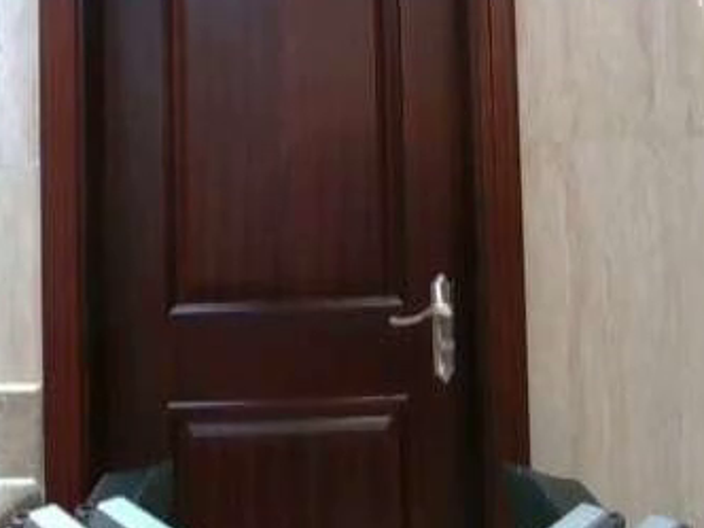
What is the depth value of pixel (632,471)?
1: 2.35 metres
2: 1.22 metres
Answer: 2
What is the depth value of pixel (247,304)?
1: 0.45 metres
2: 1.29 metres
3: 0.76 metres
Answer: 2
What is the depth value of pixel (370,395)?
1: 1.30 metres
2: 1.97 metres
3: 0.85 metres
Answer: 1
What is the depth value of pixel (605,238)?
1: 1.84 metres
2: 2.73 metres
3: 1.24 metres
4: 0.83 metres
Answer: 3
What is the depth value of pixel (353,124)?
1: 1.32 metres
2: 0.81 metres
3: 3.45 metres
4: 2.13 metres
Answer: 1
What is the depth value of pixel (206,124)?
1: 0.72 metres
2: 1.30 metres
3: 0.22 metres
4: 0.40 metres
Answer: 2
What is the direct line distance between pixel (206,124) and pixel (353,124)?
1: 0.51 metres
2: 0.28 metres
3: 0.15 metres
Answer: 2
